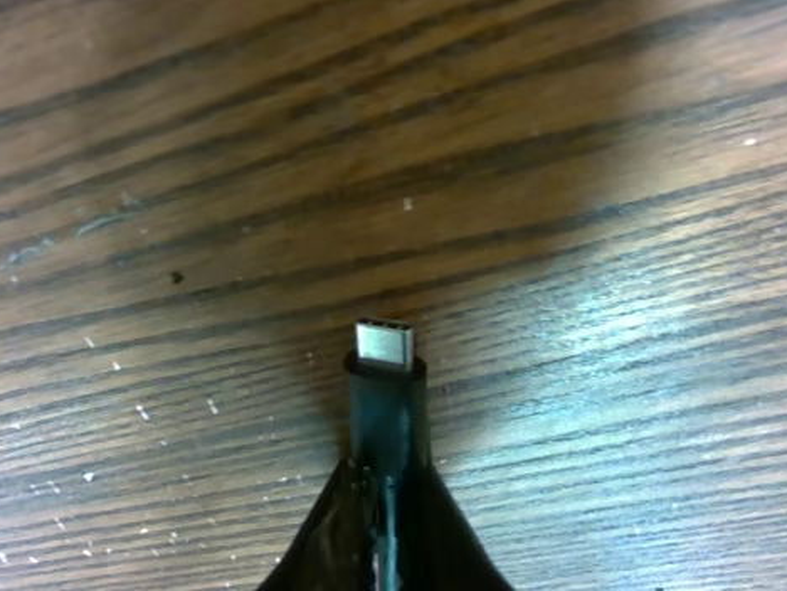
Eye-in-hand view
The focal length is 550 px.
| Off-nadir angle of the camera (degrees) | 32 degrees |
